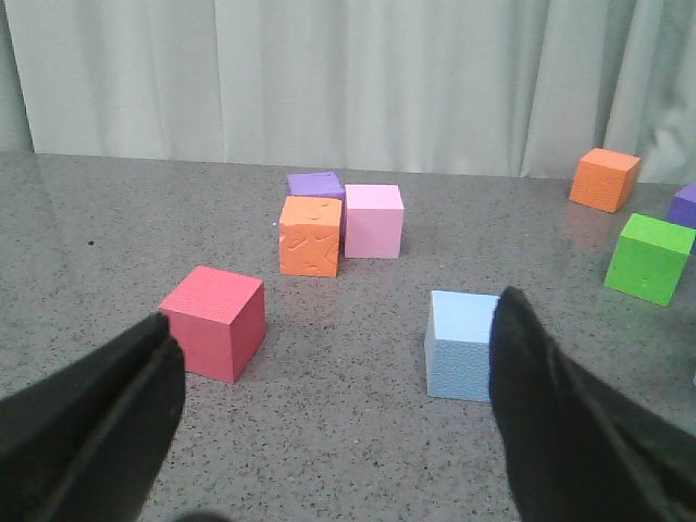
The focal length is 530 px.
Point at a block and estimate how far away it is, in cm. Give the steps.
Position in the image: (215, 307)
Endpoints: (199, 373), (224, 271)
Span in pixels = √((224 − 199)² + (373 − 271)²) = 105 px
Physical span ≈ 8.3 cm
Depth = focal length × physical span / span in pixels = 530 × 8.3 / 105 = 41.9 cm
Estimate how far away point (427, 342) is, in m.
0.439
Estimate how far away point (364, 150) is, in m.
0.789
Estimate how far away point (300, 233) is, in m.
0.526
